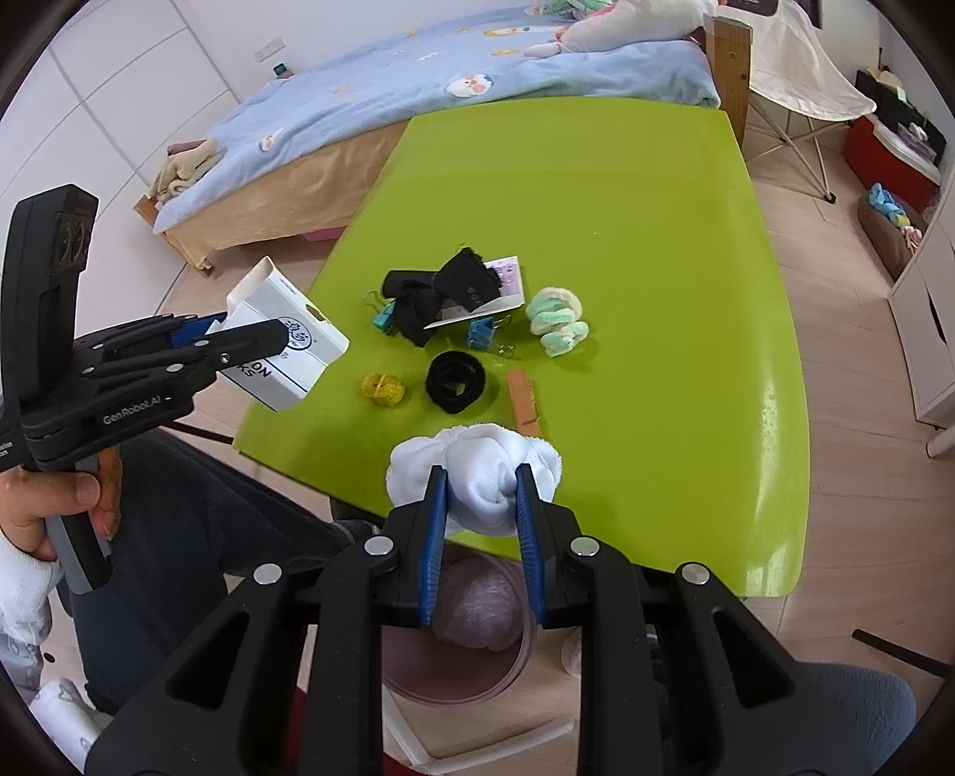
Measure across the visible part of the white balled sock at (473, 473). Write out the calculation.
Actual span ≈ 3.8 cm
Opposite edges: (472, 531), (475, 424)
Span in the image = √((475 − 472)² + (531 − 424)²) = 107 px
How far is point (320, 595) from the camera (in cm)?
6.6
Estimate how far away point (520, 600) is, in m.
0.469
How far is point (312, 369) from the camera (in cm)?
18.8
